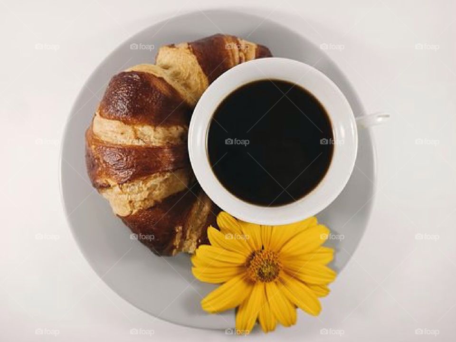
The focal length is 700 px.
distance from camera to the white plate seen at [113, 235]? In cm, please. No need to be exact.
42 cm
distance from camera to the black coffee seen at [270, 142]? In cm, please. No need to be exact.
39 cm
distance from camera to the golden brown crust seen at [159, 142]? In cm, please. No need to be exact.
38 cm
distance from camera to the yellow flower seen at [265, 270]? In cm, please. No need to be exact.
40 cm
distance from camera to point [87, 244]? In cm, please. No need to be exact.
42 cm
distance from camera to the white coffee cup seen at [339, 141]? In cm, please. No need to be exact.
38 cm
